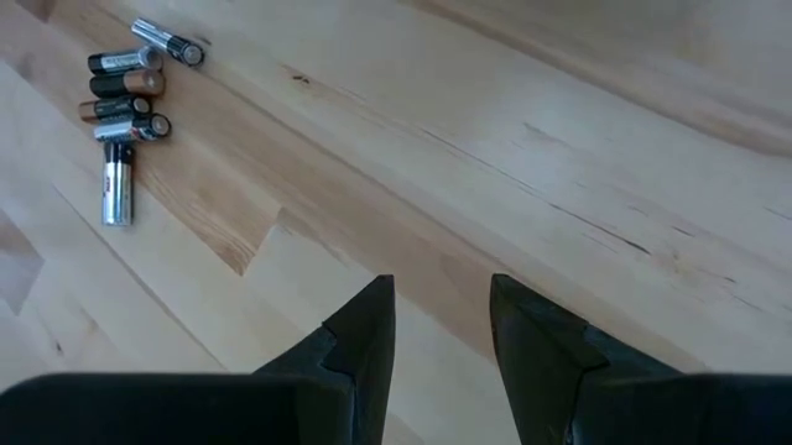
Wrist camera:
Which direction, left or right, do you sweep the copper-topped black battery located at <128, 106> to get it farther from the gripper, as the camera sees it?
left
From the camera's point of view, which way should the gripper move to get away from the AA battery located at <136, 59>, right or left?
right
